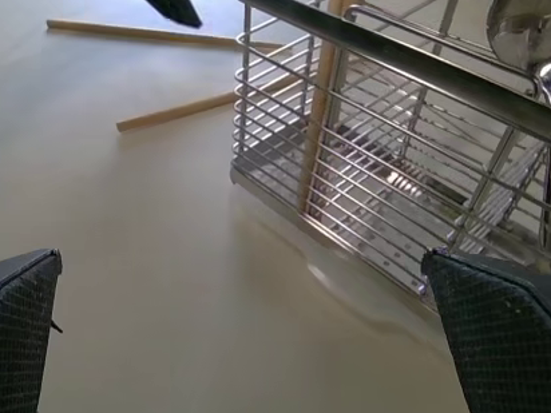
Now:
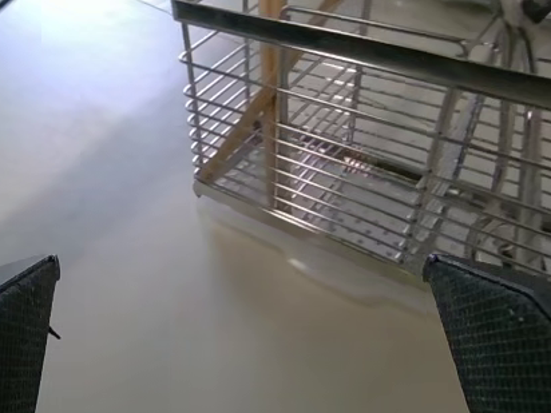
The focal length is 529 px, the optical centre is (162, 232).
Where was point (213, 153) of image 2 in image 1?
[254, 143]
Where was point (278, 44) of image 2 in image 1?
[338, 45]
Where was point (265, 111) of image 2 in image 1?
[315, 110]
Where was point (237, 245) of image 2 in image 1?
[261, 241]
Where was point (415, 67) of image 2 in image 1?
[478, 98]
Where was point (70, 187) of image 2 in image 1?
[108, 149]
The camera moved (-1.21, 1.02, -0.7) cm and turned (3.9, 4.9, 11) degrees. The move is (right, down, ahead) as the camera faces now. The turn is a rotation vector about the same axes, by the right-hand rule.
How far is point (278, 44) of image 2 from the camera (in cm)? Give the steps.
Match in image 1: (338, 45)
Lens distortion: small
Without the rotation = (338, 45) rotated by (-3.9, -4.9, -11) degrees = (252, 64)
Parallax in x = 252 − 278 = -26 px
Pixels from centre = 252 − 162 = 90 px
Depth = (focal length × move right − pixels from centre × move ahead) ÷ parallax = (529 × (-1.21) − 90 × (-0.7)) ÷ (-26) = (-640.09 − (-63)) ÷ (-26) = -577.09 ÷ (-26) = 22.2 cm
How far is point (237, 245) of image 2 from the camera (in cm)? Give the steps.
Match in image 1: (261, 241)
Lens distortion: small
Without the rotation = (261, 241) rotated by (-3.9, -4.9, -11) degrees = (219, 262)
Parallax in x = 219 − 237 = -18 px
Pixels from centre = 219 − 162 = 57 px
Depth = (focal length × move right − pixels from centre × move ahead) ÷ parallax = (529 × (-1.21) − 57 × (-0.7)) ÷ (-18) = (-640.09 − (-39.9)) ÷ (-18) = -600.19 ÷ (-18) = 33.3 cm
